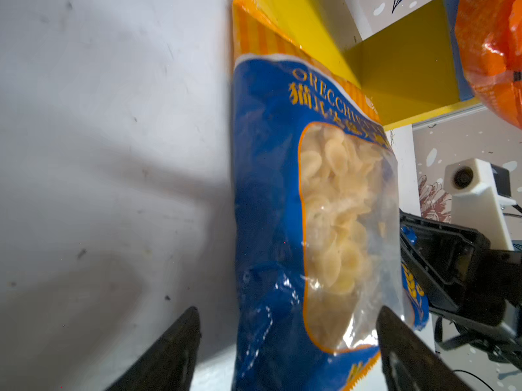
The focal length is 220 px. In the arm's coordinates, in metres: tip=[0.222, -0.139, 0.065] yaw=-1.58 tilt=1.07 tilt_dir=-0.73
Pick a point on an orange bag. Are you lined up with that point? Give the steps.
Orange bag: pixel (504, 30)
Going straight down, the gripper lands at: (273, 315)
Error right in the picture ~ 0.103 m
Error up in the picture ~ 0.159 m
Picture right, in the arm's axes = (cos(yaw), sin(yaw)) = (cos(-1.58), sin(-1.58)) = (-0.009, -1.000)
Picture up, in the arm's axes = (-sin(yaw), cos(yaw)) = (1.000, -0.009)
Move = error right * picture right + error up * picture up = 0.103 * (-0.009, -1.000) + 0.159 * (1.000, -0.009) = (0.158, -0.104) m
Goal = tip + move = (0.222, -0.139) + (0.158, -0.104) = (0.380, -0.243) m
Length of the move = sqrt(0.158**2 + (-0.104)**2) = 0.189 m
Lined up (within 0.02 m)? 0.189 >= 0.02, so no
